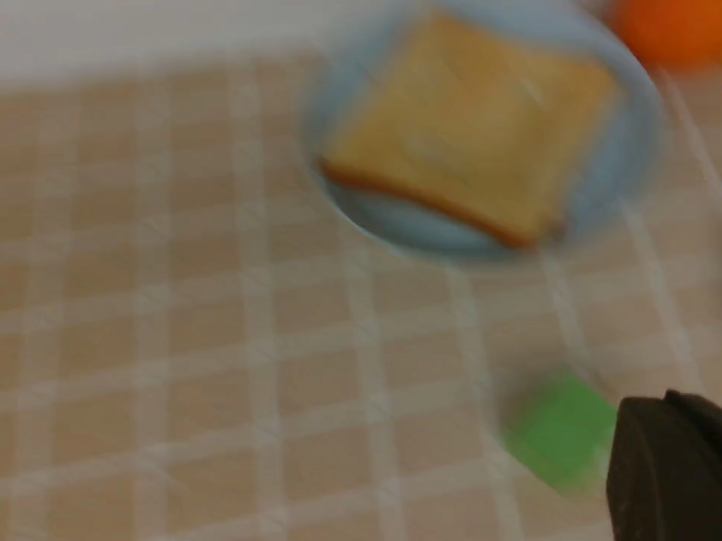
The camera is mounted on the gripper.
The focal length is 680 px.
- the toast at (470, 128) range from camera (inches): 14.8
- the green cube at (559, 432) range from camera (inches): 11.1
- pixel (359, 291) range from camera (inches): 13.9
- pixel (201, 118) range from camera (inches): 16.5
